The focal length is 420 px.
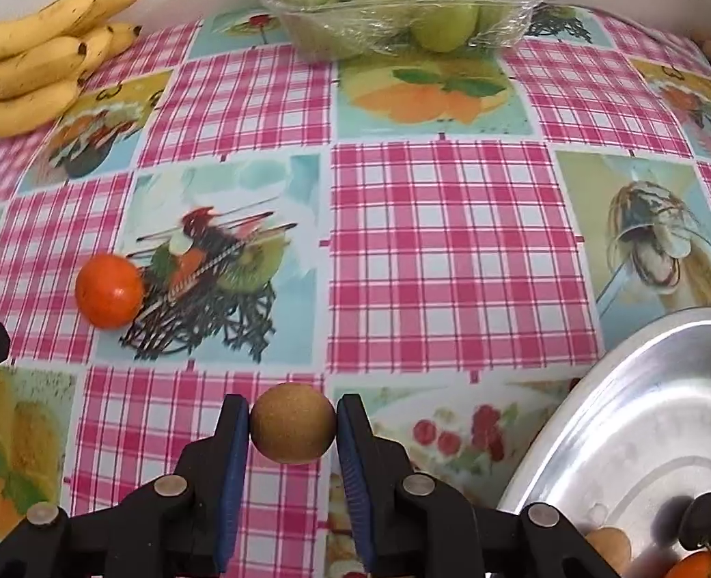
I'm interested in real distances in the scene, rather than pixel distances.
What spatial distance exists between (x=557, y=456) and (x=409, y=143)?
0.170 metres

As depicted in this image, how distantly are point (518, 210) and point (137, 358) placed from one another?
0.663 feet

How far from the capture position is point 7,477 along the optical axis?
15.3 cm

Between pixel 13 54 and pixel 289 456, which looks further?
pixel 13 54

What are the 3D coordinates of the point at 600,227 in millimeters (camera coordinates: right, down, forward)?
(130, -32, 192)

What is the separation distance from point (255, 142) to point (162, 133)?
2.83 inches

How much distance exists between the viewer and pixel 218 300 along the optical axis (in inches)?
7.52

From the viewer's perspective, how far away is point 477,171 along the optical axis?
210 millimetres

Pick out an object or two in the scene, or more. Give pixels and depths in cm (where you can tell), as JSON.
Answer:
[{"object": "loose orange", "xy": [109, 290], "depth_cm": 16.7}, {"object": "brown kiwi", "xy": [291, 421], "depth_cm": 11.5}, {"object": "metal bowl", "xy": [652, 397]}]

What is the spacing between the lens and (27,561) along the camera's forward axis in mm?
44

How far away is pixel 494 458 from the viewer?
152mm

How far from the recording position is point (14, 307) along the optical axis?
0.200 metres

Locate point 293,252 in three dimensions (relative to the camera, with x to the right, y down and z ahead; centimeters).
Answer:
(-2.9, -1.7, 19.8)

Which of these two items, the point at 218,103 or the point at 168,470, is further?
the point at 218,103

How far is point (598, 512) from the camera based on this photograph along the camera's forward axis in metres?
0.137

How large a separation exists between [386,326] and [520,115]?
156mm

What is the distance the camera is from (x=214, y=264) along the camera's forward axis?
19.9 centimetres
